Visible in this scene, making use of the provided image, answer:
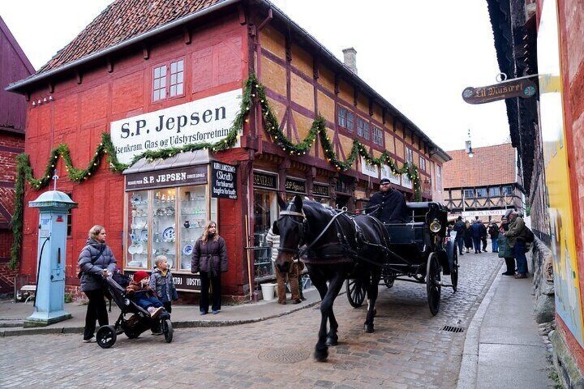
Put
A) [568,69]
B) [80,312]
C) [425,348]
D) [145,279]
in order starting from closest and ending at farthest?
[568,69]
[425,348]
[145,279]
[80,312]

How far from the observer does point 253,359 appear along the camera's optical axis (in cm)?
510

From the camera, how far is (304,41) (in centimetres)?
1210

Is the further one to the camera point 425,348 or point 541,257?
point 541,257

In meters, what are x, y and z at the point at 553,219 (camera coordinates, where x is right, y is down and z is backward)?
(2.65, 0.26, -3.99)

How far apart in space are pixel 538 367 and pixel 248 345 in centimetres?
366

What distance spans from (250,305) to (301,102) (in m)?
6.38

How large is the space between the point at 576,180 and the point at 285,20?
9357 millimetres

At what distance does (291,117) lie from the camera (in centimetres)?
1162

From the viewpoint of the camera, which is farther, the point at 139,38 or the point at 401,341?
the point at 139,38

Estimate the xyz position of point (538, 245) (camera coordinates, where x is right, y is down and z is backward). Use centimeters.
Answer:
(613, 127, -976)

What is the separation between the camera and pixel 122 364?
17.5 feet

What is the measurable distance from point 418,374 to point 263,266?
252 inches

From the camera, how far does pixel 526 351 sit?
15.3 ft

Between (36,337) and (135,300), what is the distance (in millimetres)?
3275

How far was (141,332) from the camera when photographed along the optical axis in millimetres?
6754

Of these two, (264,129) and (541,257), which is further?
(264,129)

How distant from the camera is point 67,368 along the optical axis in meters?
5.45

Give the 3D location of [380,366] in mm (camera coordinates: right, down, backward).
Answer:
(1040, 2024, -4617)

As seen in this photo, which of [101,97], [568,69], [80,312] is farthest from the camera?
[101,97]

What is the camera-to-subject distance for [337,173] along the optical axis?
13953 mm

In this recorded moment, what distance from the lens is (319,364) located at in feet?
15.5

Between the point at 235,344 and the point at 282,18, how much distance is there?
8382mm
